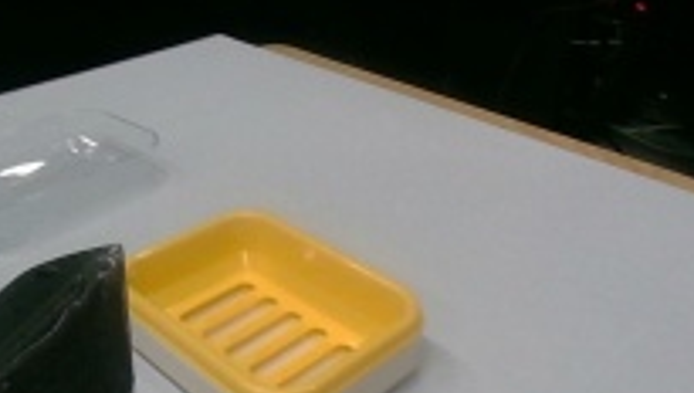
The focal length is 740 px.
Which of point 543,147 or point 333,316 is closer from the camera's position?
point 333,316

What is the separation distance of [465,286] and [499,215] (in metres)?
0.081

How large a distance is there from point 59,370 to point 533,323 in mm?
314

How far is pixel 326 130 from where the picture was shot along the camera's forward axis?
0.568 m

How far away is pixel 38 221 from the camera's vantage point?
446 mm

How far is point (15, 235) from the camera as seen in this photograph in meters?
0.434

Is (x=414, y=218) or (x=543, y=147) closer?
(x=414, y=218)

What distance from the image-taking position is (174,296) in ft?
1.159

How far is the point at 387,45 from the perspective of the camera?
1.665m

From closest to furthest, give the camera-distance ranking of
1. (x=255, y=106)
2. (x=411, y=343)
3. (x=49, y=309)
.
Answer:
(x=49, y=309) < (x=411, y=343) < (x=255, y=106)

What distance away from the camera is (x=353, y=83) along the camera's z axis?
65.7cm

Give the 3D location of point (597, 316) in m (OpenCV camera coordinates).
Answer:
(0.126, 0.060, 0.364)

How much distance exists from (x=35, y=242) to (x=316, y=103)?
10.57 inches

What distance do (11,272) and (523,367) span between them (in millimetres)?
275

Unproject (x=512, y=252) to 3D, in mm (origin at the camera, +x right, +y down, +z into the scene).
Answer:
(95, 32, 416)

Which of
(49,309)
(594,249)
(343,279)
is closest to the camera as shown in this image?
(49,309)

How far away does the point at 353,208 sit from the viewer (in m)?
0.462

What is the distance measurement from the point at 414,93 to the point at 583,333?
34.7 cm

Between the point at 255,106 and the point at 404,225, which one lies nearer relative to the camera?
the point at 404,225

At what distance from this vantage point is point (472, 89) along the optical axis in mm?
1893

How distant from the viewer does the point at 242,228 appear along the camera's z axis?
0.378m

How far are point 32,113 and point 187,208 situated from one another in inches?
8.56

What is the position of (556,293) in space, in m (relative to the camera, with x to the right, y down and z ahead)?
(0.110, 0.051, 0.381)
